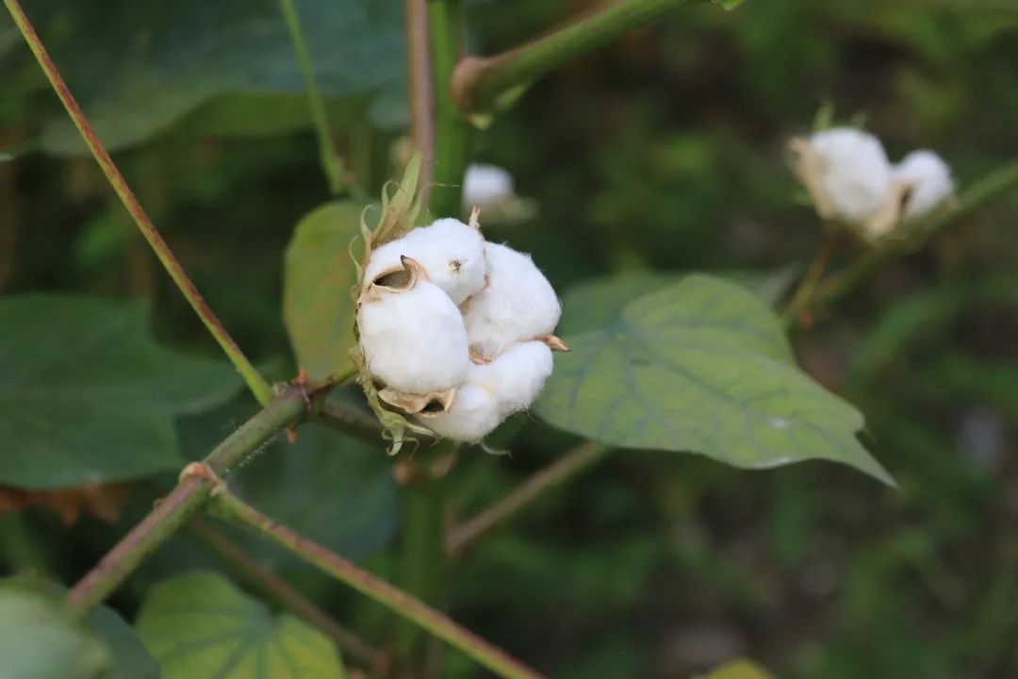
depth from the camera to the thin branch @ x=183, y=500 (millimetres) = 382
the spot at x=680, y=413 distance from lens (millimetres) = 451
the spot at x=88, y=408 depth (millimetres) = 536
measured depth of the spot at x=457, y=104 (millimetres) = 504
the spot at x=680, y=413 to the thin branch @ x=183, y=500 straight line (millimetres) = 134
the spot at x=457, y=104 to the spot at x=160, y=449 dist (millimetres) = 135
